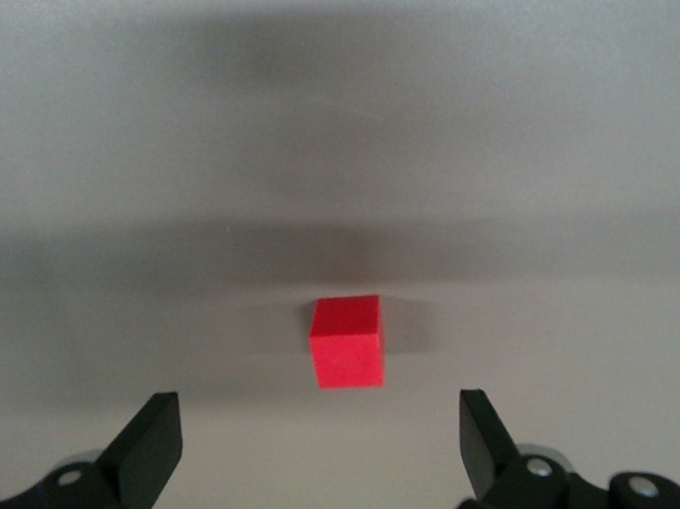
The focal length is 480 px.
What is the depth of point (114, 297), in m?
0.28
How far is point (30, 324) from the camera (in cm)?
29.5
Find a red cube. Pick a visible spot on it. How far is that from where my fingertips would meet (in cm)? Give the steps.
Where the fingertips would meet: pixel (320, 398), depth ≈ 16.4 cm
Red cube: pixel (347, 340), depth ≈ 24.0 cm
Forward = object depth - fingertip depth = 24.0 - 16.4 = 7.6 cm
Right of the fingertips ≈ 0.8 cm
Down from the fingertips ≈ -0.1 cm
Total distance = √(forward² + right² + down²) = √(7.6² + 0.8² + (-0.1)²) = 7.6 cm
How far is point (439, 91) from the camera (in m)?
0.22
